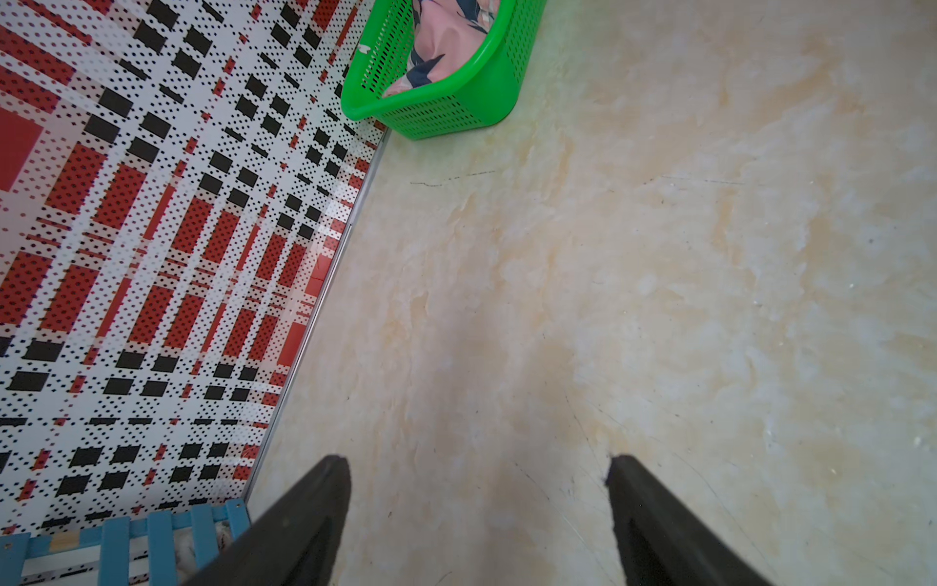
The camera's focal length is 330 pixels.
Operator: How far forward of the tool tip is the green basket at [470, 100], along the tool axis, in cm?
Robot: 35.4 cm.
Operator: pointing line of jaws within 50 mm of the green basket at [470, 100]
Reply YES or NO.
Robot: NO.
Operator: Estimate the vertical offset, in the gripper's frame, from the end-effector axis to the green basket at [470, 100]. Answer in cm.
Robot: Up 9.9 cm.
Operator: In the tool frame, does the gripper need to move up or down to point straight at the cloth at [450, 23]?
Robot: Up.
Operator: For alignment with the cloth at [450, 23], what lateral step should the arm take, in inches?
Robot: Left 1.0 in.
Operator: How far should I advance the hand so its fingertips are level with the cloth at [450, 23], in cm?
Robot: 40.5 cm.
